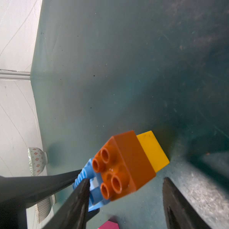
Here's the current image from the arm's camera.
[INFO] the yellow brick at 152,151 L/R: right
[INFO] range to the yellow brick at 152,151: 115 mm
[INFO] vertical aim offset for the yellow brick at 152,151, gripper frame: up 8 mm
